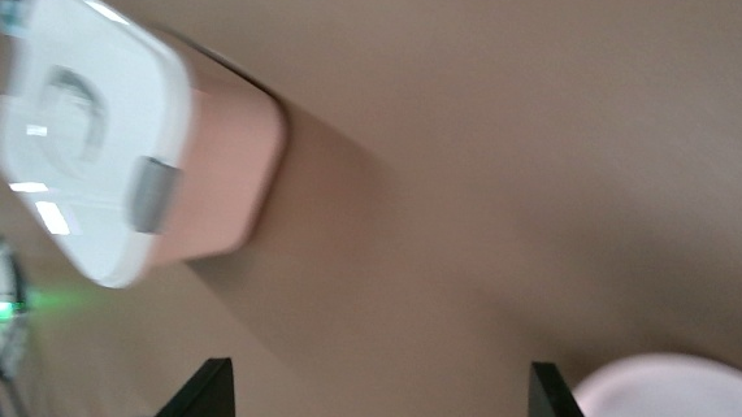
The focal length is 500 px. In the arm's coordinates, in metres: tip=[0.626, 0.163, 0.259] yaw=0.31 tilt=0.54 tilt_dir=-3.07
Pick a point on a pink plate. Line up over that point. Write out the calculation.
Pink plate: pixel (708, 409)
Spot straight below the gripper: (571, 267)
Gap right in the picture ≈ 0.092 m
Gap up in the picture ≈ -0.089 m
Picture right, in the arm's axes = (cos(yaw), sin(yaw)) = (cos(0.31), sin(0.31)) = (0.952, 0.305)
Picture up, in the arm's axes = (-sin(yaw), cos(yaw)) = (-0.305, 0.952)
Move = gap right × picture right + gap up × picture up = 0.092 × (0.952, 0.305) + (-0.089) × (-0.305, 0.952) = (0.115, -0.057) m
New position = tip + move = (0.626, 0.163) + (0.115, -0.057) = (0.741, 0.106) m
Length of the move = √(0.115² + (-0.057)²) = 0.128 m
Lined up to begin with (within 0.02 m)? 0.128 ≥ 0.02, so no
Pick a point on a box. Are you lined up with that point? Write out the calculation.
Box: pixel (104, 137)
Spot straight below the gripper: (571, 267)
Gap right in the picture ≈ -0.412 m
Gap up in the picture ≈ 0.117 m
Picture right, in the arm's axes = (cos(yaw), sin(yaw)) = (cos(0.31), sin(0.31)) = (0.952, 0.305)
Picture up, in the arm's axes = (-sin(yaw), cos(yaw)) = (-0.305, 0.952)
Move = gap right × picture right + gap up × picture up = -0.412 × (0.952, 0.305) + 0.117 × (-0.305, 0.952) = (-0.428, -0.014) m
New position = tip + move = (0.626, 0.163) + (-0.428, -0.014) = (0.198, 0.149) m
Length of the move = √((-0.428)² + (-0.014)²) = 0.428 m
Lined up (within 0.02 m)? 0.428 ≥ 0.02, so no
